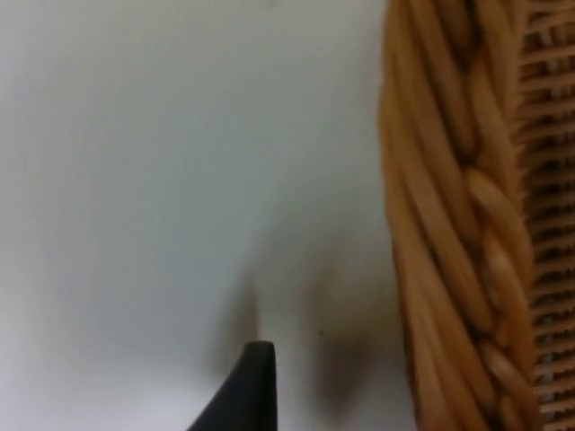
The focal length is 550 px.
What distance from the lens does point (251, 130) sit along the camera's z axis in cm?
12.4

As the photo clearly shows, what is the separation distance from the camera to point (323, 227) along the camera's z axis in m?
0.13

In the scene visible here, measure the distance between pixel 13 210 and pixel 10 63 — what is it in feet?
0.10

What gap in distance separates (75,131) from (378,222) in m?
0.07

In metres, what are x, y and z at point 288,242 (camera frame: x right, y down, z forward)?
(-0.001, 0.004, 0.131)

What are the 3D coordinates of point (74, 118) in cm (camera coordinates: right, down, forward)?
(-4.6, -2.3, 11.8)

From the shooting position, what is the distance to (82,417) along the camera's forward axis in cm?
12.8

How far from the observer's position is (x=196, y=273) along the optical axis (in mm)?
130

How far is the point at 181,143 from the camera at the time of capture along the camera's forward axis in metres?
0.12

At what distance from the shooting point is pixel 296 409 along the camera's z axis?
143mm

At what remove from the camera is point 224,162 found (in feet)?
0.41

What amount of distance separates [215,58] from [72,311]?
0.211 feet

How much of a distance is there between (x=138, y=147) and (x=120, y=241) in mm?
22

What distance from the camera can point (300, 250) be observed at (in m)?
0.13

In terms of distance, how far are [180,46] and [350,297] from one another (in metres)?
0.07

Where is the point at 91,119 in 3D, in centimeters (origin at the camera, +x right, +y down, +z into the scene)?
(-4.3, -2.3, 11.9)

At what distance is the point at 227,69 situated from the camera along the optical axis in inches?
4.77

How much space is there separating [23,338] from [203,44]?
0.07 m
